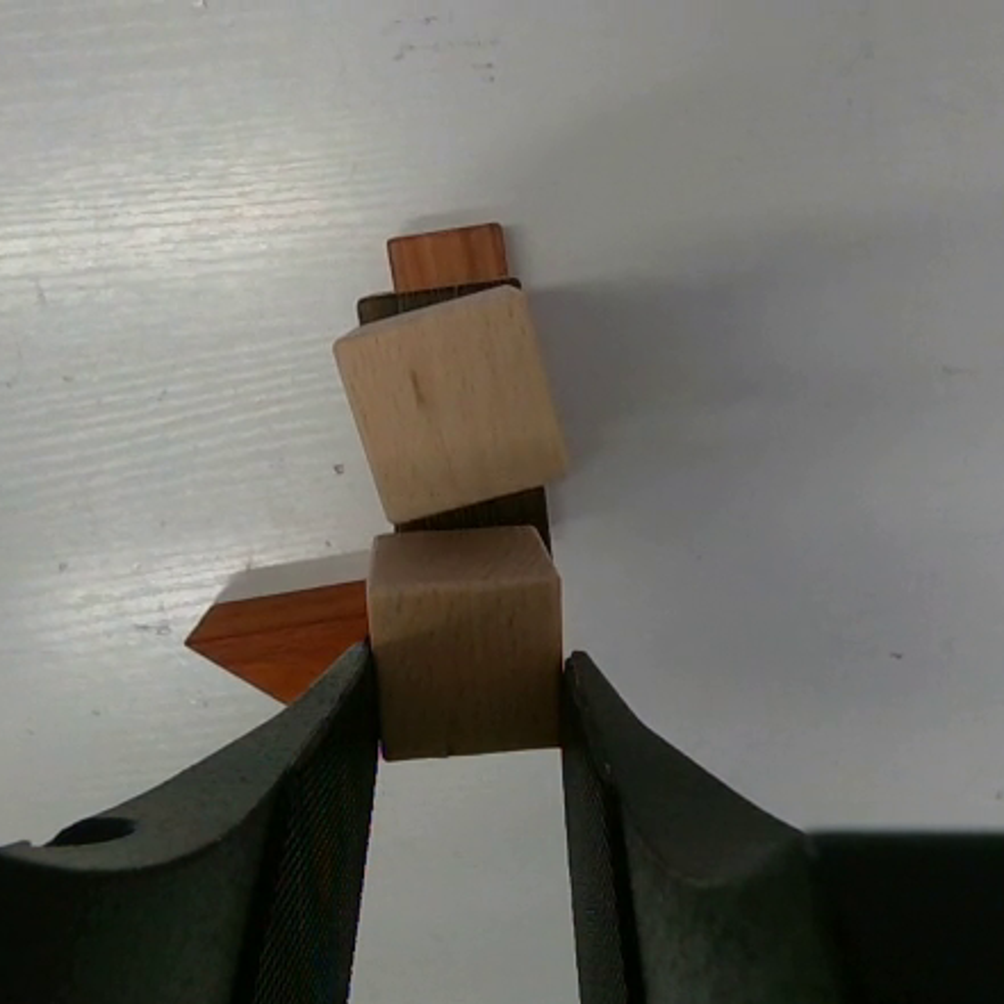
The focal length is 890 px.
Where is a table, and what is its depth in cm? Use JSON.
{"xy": [920, 342], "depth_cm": 25.2}
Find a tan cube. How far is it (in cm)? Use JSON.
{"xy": [465, 638], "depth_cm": 13.7}
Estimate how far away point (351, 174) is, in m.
0.233
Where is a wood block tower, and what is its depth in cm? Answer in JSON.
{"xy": [451, 401], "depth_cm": 13.4}
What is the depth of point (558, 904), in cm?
30.7
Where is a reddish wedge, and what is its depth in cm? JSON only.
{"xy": [285, 634], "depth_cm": 24.2}
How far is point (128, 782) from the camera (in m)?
0.286
